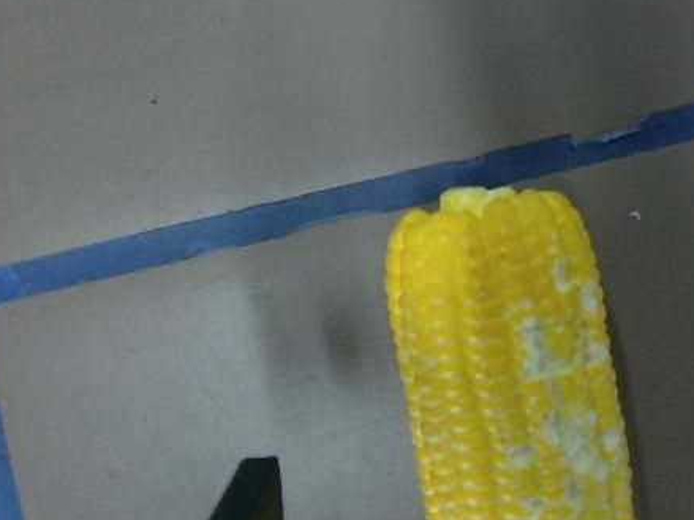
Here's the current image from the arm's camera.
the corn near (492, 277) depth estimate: 0.163 m
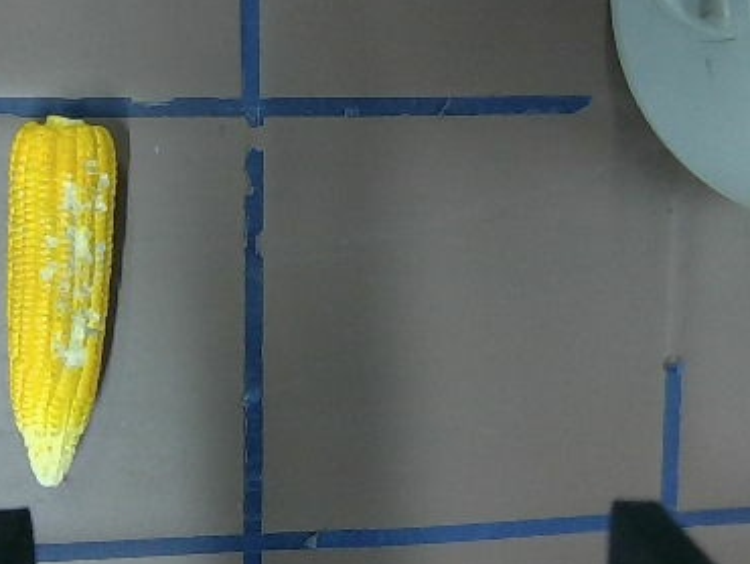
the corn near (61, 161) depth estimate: 0.446 m
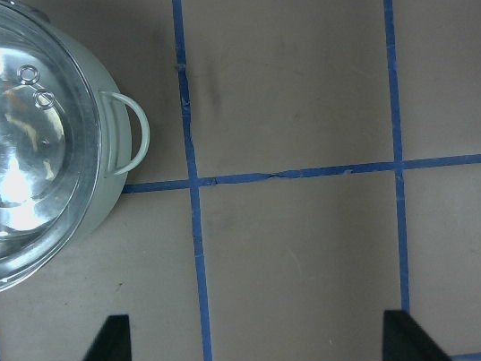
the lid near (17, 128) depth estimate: 0.403 m
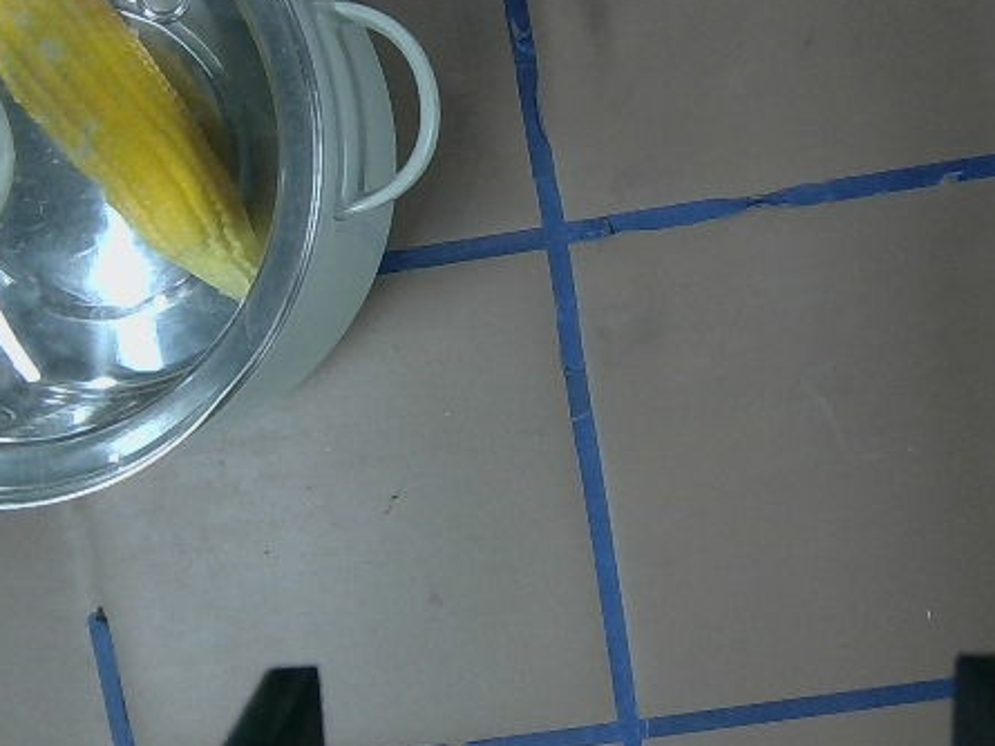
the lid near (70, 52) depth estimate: 0.374 m
